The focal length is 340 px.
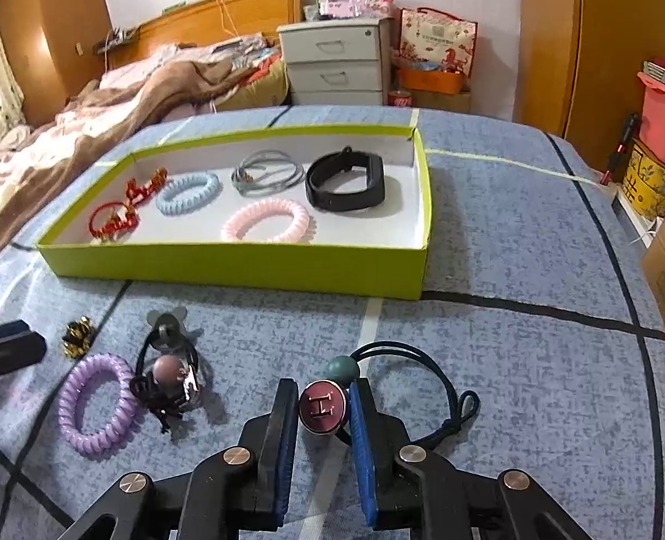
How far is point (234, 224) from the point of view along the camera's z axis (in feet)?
0.69

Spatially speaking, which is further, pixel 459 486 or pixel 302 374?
pixel 302 374

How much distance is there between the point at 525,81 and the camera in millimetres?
1142

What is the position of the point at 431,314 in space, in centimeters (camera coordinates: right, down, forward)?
(4.7, 2.1, 15.7)

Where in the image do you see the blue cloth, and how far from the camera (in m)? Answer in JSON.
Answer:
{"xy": [516, 365], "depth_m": 0.132}

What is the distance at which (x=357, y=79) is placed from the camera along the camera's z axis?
47.26 inches

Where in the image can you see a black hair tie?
(426, 375)

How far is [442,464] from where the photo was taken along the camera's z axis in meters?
0.07

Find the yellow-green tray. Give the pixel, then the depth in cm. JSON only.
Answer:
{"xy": [235, 267], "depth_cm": 16.6}

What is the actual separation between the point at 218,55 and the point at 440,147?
4.784ft

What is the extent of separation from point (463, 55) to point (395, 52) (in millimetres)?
304

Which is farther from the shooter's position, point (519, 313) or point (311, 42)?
point (311, 42)

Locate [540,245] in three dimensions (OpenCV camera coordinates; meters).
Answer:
(0.129, -0.018, 0.185)

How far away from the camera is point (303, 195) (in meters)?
0.24

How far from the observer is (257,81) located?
112.6cm

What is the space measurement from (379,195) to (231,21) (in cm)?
185.0

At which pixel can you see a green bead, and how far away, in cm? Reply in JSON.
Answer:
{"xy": [341, 368], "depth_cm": 12.4}

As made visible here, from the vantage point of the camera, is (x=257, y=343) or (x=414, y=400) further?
(x=257, y=343)

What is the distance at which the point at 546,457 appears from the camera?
100 mm

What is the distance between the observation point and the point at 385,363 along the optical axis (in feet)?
0.46

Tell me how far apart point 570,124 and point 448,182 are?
86.6cm
